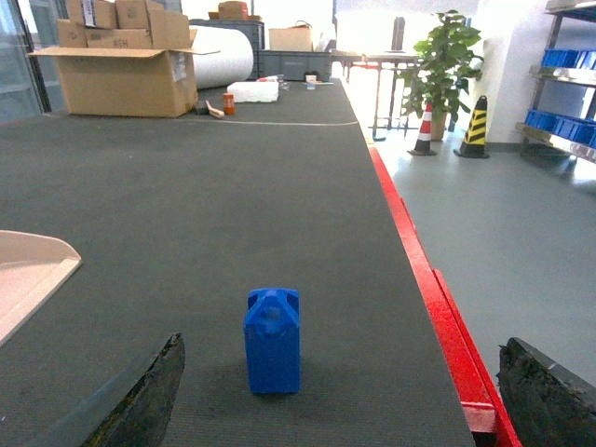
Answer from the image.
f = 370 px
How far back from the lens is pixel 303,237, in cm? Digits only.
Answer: 62.5
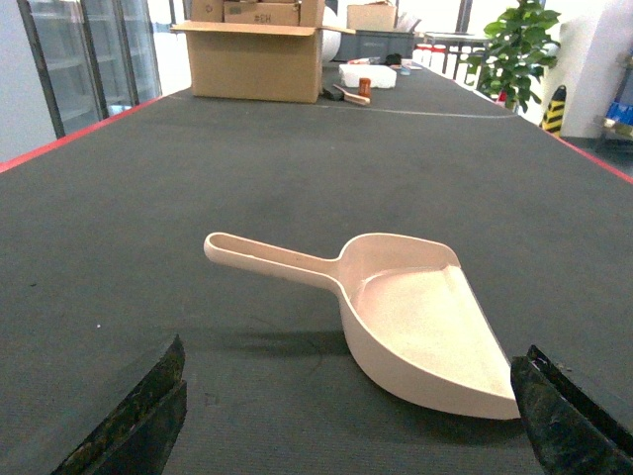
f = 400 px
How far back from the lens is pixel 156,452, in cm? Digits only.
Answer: 8.3
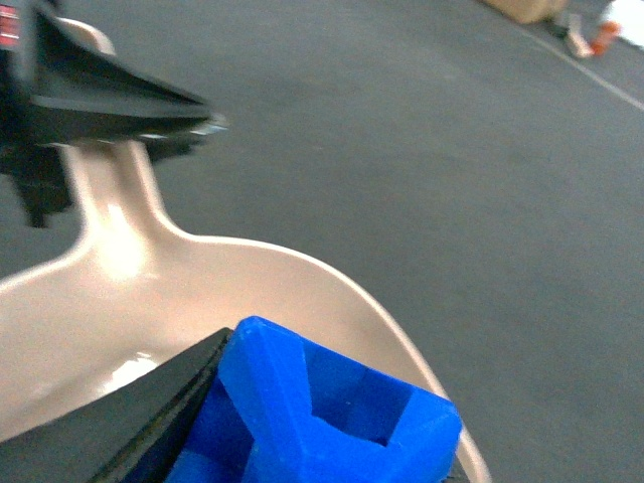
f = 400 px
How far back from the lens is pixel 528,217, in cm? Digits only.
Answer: 59.7
